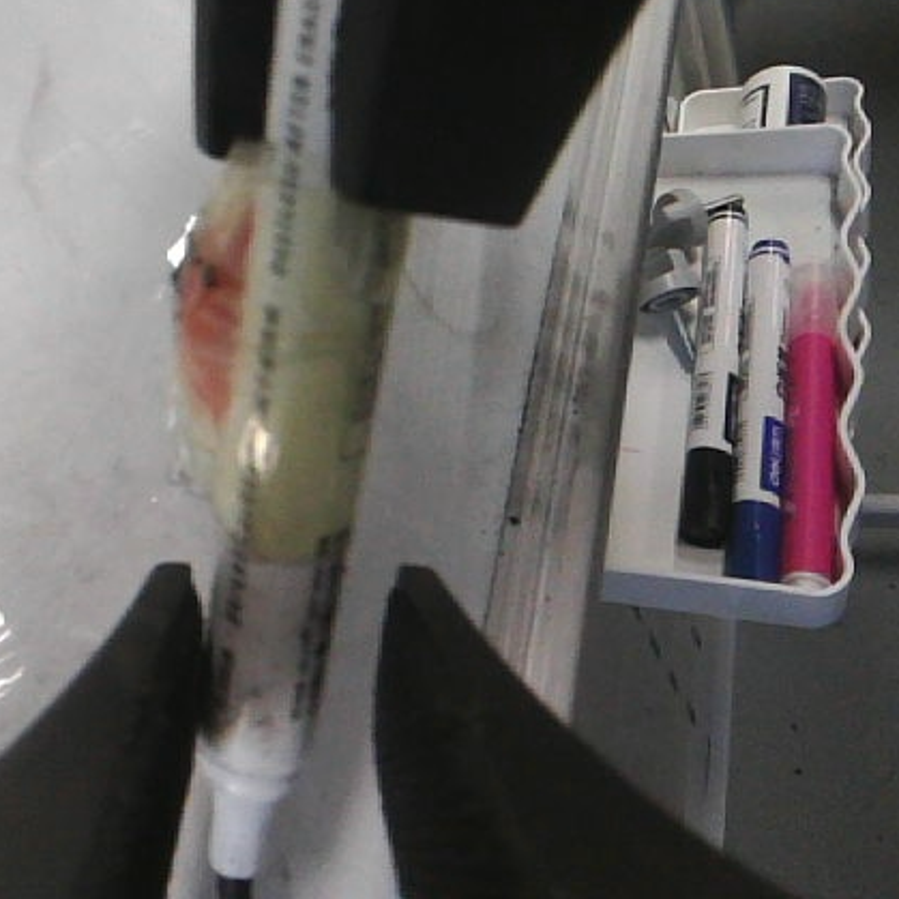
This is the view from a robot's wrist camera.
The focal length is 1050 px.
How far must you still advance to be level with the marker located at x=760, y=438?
About 23.4 cm along the axis.

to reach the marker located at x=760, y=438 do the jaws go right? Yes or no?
Yes

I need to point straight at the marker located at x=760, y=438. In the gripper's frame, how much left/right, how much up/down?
It's 16.4 cm right and 8.9 cm down in the gripper's frame.

